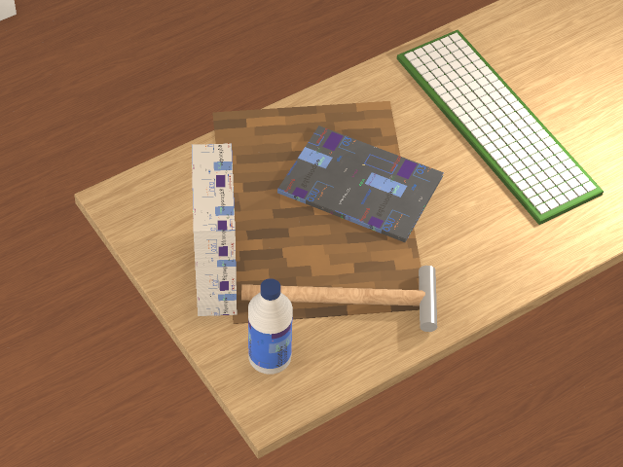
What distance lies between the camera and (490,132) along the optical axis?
280.4 centimetres

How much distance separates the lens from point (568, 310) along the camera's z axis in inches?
137.02

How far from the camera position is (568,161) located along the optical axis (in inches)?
108.79

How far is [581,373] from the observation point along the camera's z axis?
3384 mm

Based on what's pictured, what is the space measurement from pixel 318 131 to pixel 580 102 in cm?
46.6

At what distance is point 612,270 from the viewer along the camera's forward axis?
139.70 inches

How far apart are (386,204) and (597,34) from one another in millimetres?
571

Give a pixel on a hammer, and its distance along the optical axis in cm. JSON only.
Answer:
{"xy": [368, 296], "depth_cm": 257.1}

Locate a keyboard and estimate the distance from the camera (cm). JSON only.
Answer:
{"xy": [499, 126], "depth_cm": 280.8}

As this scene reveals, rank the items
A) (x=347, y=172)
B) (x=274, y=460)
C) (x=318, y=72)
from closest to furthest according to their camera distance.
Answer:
(x=347, y=172), (x=274, y=460), (x=318, y=72)

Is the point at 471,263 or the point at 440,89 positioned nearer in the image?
the point at 471,263

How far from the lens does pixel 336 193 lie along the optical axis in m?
2.717

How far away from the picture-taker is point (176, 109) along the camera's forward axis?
380.8cm

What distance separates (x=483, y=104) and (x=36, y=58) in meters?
1.432

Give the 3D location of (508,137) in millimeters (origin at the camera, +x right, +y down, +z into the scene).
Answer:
(335, -163, 2794)

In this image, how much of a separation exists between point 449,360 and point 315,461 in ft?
1.206

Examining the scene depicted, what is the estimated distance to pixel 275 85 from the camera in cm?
386.3

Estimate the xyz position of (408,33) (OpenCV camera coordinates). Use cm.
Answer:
(23.4, -48.4, 397.9)

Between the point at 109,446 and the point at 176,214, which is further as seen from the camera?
the point at 109,446
